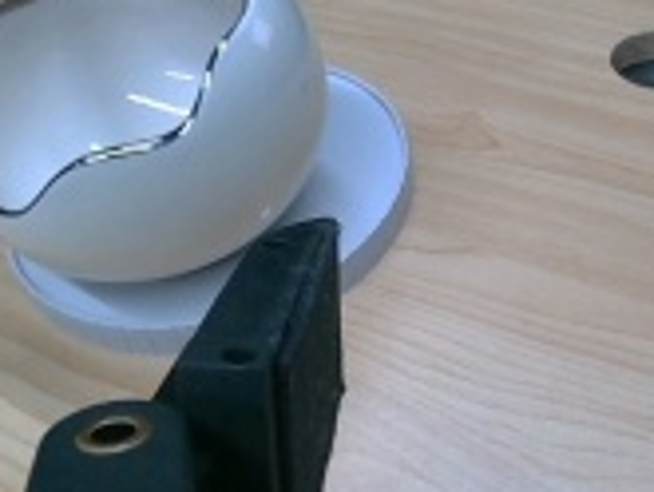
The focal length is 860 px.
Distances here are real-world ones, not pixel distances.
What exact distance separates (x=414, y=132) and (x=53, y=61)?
0.15 metres

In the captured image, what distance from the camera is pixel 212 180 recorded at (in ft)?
0.90

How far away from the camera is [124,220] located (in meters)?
0.27

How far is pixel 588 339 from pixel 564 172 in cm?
8.8

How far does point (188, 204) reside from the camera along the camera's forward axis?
275 mm

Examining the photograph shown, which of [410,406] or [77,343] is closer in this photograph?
[410,406]

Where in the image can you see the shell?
(140, 124)

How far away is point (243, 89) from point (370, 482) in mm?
127

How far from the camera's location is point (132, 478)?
0.215ft

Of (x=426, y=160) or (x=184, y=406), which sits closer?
(x=184, y=406)

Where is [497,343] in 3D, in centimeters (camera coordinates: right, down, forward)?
(6.0, 3.4, 29.6)

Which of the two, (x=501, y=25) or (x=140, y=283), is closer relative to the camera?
(x=140, y=283)

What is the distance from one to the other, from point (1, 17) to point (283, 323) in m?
0.30

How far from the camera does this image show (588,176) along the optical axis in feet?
1.13

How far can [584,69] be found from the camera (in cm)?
39.8

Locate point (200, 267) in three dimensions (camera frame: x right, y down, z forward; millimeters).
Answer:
(-46, 8, 329)

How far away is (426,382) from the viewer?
290 mm

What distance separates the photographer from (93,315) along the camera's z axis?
0.33m
